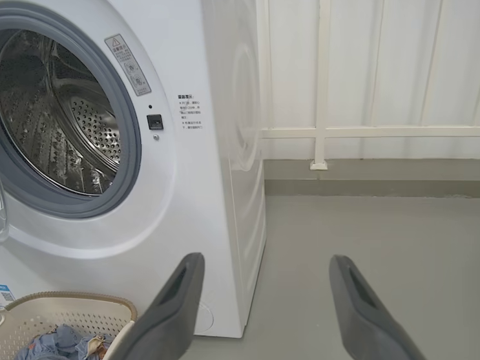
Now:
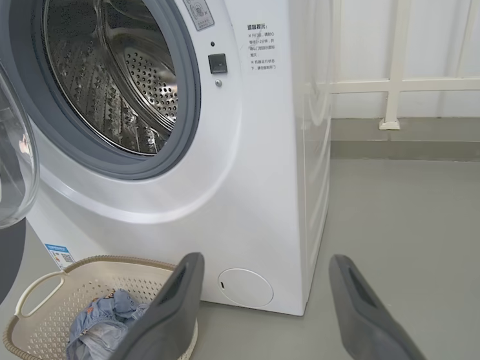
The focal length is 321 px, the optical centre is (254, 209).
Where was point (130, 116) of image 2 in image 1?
[75, 158]
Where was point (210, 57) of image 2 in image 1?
[149, 117]
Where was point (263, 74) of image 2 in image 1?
[192, 132]
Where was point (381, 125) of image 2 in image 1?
[311, 165]
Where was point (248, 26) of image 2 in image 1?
[178, 96]
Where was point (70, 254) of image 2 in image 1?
[11, 292]
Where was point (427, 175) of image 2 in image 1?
[352, 208]
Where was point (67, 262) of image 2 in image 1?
[7, 300]
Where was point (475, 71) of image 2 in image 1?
[386, 120]
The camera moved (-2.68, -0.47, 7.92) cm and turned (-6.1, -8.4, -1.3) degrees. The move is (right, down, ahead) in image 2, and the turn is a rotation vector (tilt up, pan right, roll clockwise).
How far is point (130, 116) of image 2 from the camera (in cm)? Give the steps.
Match in image 1: (75, 158)
Lens distortion: small
Without the rotation = (75, 158) rotated by (6.1, 8.4, 1.3) degrees = (131, 123)
Disparity in y = 123 - 116 = 7 px, too small to triangulate
Depth ≈ 61.0 cm
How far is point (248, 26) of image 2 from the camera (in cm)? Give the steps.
Match in image 1: (178, 96)
Lens distortion: small
Without the rotation = (178, 96) rotated by (6.1, 8.4, 1.3) degrees = (227, 58)
Disparity in y = 58 - 26 = 32 px
Pixels from centre = 58 - 209 = -151 px
Depth = (focal length × move down - pixels from centre × move ahead) / disparity = (321 × (-0.47) - (-151) × 7.92) / 32 = (-150.87 - (-1195.92)) / 32 = 1045.05 / 32 = 32.7 cm
